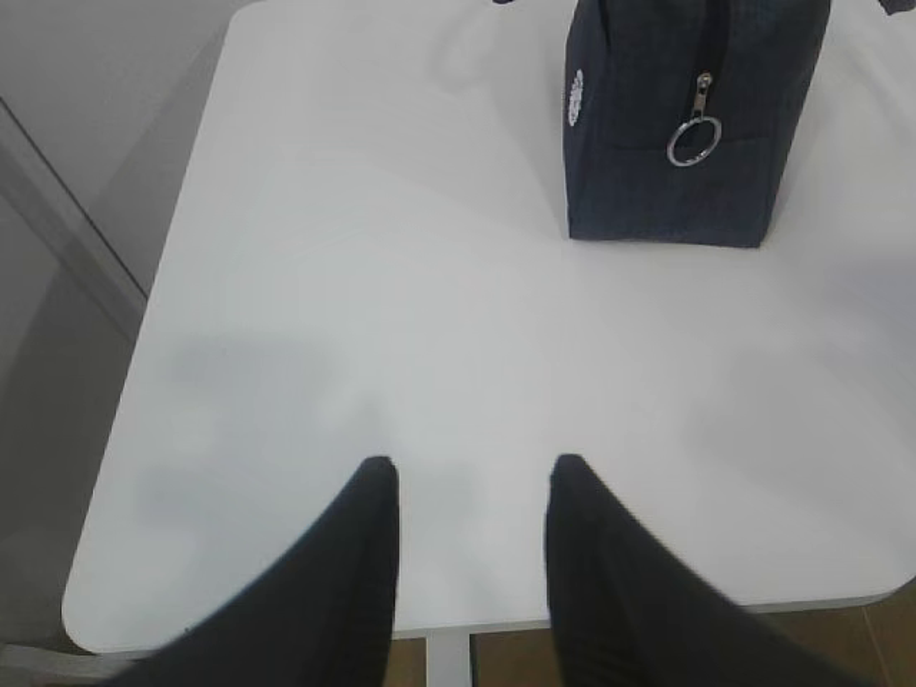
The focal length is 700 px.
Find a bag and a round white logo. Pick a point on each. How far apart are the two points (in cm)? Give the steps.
Bag: at (689, 89), depth: about 36.6 cm
Round white logo: at (577, 89), depth: about 44.6 cm
Gap across the image: about 5.1 cm
Depth gap = 44.6 - 36.6 = 8.0 cm
Straight-line distance = sqrt(gap across the image^2 + depth gap^2) = sqrt(5.1^2 + 8.0^2) = 9.5 cm
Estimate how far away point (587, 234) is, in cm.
46.1
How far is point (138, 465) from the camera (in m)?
0.40
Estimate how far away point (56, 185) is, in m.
0.80
